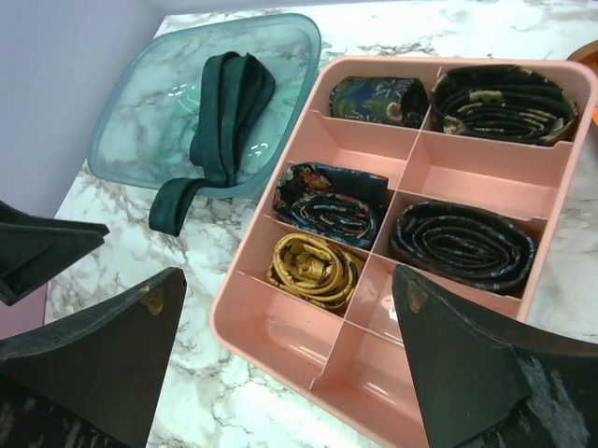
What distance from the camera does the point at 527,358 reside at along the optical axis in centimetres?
6.1

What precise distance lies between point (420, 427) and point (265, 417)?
15.8cm

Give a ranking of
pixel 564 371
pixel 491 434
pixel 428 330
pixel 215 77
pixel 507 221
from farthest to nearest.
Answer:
1. pixel 215 77
2. pixel 507 221
3. pixel 428 330
4. pixel 491 434
5. pixel 564 371

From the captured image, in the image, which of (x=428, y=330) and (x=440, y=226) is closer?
(x=428, y=330)

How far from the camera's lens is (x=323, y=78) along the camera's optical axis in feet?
1.234

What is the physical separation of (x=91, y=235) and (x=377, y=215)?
255 mm

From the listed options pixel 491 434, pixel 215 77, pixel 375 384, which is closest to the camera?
pixel 491 434

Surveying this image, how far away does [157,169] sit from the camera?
1.924ft

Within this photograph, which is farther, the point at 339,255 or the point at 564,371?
the point at 339,255

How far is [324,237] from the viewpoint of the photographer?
12.98 inches

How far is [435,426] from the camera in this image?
0.340 ft

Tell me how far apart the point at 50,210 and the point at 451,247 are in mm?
734

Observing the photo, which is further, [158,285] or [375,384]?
[375,384]

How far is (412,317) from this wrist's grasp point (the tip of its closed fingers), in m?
0.052

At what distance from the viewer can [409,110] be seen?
33.1 cm

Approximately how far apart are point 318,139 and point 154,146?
343mm

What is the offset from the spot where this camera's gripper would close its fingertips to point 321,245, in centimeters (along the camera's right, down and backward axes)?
(2.4, -0.2, -17.5)

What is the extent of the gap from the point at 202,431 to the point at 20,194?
0.557m

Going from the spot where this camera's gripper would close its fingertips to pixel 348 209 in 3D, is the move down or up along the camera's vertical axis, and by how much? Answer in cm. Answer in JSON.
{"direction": "up", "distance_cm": 3.5}

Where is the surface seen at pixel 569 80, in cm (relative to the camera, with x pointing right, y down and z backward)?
(20.1, -10.9, -27.2)

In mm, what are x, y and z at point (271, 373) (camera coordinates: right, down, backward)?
(-24, 117, -290)

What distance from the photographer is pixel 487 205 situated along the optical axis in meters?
0.338

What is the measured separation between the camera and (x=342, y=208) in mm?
342

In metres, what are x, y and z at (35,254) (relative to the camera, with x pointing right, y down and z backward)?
(-0.224, 0.024, -0.306)

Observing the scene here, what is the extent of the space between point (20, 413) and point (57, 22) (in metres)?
0.792

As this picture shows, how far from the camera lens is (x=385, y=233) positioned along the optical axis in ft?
1.019

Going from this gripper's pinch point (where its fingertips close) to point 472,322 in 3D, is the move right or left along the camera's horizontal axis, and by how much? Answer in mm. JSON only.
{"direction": "right", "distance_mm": 46}
